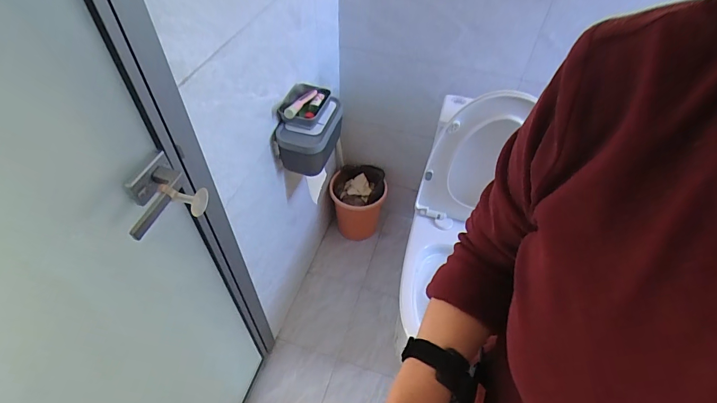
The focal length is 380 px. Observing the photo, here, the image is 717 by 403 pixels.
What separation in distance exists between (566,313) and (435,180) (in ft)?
3.027

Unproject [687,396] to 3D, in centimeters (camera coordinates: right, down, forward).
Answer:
(14.9, 8.9, 17.4)

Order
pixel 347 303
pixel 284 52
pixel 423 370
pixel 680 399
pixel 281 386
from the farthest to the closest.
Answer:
1. pixel 347 303
2. pixel 281 386
3. pixel 284 52
4. pixel 423 370
5. pixel 680 399

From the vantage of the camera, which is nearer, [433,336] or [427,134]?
[433,336]

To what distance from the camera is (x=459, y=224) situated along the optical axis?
1.246 meters

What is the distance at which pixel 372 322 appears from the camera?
4.665ft

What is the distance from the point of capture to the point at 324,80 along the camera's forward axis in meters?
1.199

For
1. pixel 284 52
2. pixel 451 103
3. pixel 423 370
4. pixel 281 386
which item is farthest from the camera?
pixel 281 386

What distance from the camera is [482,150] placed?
41.59 inches

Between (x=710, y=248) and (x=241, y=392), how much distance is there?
1.399 metres

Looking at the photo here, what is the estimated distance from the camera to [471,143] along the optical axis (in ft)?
3.399

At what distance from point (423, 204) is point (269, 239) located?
0.485 meters

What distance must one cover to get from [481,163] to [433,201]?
0.621ft

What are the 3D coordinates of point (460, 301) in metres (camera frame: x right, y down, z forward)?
(0.109, 0.107, 0.410)

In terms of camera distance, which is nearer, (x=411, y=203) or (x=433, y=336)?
(x=433, y=336)

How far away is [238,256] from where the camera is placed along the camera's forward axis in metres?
0.911

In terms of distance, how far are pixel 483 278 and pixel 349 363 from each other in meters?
1.026

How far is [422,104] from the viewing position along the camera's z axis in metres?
1.358

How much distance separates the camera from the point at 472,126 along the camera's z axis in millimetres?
1003

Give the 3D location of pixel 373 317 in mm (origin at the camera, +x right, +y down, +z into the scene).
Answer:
(55, 433, 1432)

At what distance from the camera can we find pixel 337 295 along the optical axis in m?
1.468

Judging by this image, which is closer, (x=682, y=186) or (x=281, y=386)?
(x=682, y=186)

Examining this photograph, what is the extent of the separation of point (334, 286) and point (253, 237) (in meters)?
0.658
